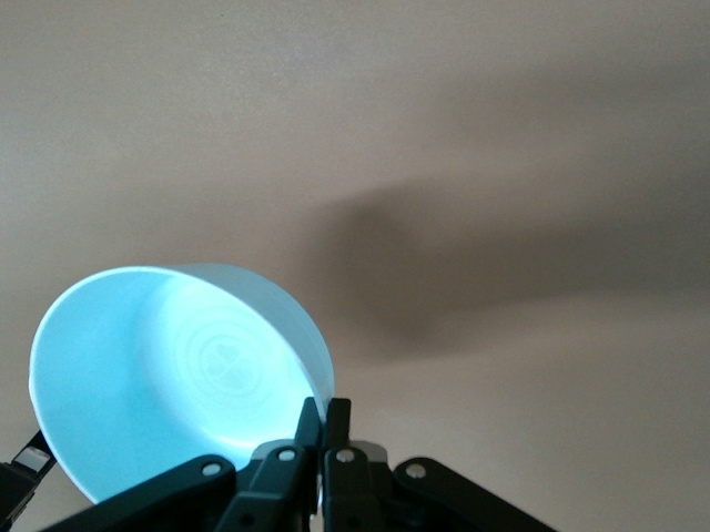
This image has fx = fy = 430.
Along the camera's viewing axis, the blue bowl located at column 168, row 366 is 7.7 inches out.
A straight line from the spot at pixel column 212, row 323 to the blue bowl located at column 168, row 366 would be 1.2 inches long.
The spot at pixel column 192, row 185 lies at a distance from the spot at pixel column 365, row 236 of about 4.7 inches.
